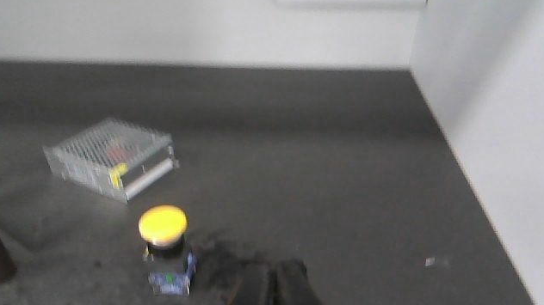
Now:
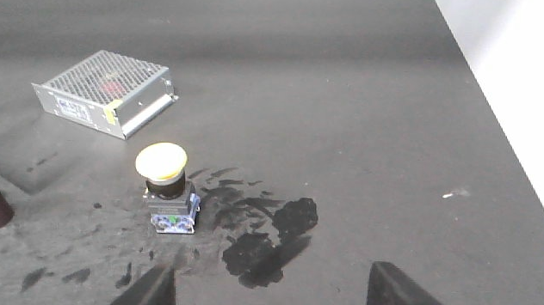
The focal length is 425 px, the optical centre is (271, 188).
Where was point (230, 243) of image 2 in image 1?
[223, 303]
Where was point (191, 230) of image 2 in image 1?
[186, 290]
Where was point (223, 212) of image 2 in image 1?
[217, 273]
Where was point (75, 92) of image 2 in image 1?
[82, 156]
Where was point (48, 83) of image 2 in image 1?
[58, 147]
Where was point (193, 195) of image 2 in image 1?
[190, 255]
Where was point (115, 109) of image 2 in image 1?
[120, 173]
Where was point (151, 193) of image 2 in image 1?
[150, 253]
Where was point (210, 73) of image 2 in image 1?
[209, 141]
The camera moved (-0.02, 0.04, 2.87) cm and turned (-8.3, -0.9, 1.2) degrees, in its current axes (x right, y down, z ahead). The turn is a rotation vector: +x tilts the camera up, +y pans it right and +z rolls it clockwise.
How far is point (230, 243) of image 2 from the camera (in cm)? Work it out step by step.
Match in image 1: (223, 303)
Lens distortion: small
Without the rotation = (223, 303) rotated by (8.3, 0.9, -1.2) degrees = (233, 240)
Shift in x = 233 - 230 = 3 px, too small to triangulate
Estimated depth ≈ 36.0 cm
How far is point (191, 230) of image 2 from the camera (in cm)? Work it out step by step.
Match in image 1: (186, 290)
Lens distortion: small
Without the rotation = (186, 290) rotated by (8.3, 0.9, -1.2) degrees = (196, 228)
Shift in x = 196 - 191 = 5 px, too small to triangulate
Estimated depth ≈ 36.7 cm
